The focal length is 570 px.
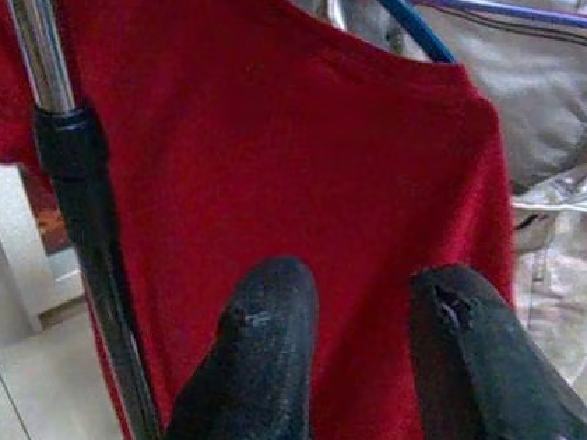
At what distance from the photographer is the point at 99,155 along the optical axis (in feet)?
0.830

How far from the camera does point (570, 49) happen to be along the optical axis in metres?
0.454

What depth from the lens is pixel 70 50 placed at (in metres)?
0.227

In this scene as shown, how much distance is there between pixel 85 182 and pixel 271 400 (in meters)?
0.216

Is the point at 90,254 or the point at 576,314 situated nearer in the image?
the point at 90,254

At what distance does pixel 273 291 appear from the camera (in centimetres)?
8.1

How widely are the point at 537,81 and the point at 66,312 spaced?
3.211 ft

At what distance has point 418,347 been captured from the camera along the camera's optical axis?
0.270 feet

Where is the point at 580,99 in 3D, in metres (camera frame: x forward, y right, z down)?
(0.465, 0.239, -0.100)

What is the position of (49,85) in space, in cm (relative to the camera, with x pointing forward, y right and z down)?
(22.8, -9.6, -5.3)

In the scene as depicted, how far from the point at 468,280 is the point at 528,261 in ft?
1.512

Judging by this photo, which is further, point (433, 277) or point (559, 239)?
point (559, 239)

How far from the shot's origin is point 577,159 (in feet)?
1.590

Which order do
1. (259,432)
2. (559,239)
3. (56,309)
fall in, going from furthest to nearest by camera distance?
(56,309) → (559,239) → (259,432)

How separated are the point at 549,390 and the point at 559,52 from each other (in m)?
0.466

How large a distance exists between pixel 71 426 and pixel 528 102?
2.816ft

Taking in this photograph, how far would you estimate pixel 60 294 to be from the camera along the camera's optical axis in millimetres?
1102

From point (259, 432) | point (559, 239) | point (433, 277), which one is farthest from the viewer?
point (559, 239)

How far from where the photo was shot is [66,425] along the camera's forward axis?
94.2 centimetres

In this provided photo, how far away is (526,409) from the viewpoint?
5.9cm

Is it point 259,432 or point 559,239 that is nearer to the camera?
point 259,432

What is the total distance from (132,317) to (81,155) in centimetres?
10.5

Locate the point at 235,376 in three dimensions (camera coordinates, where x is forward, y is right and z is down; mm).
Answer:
(66, -7, 18)
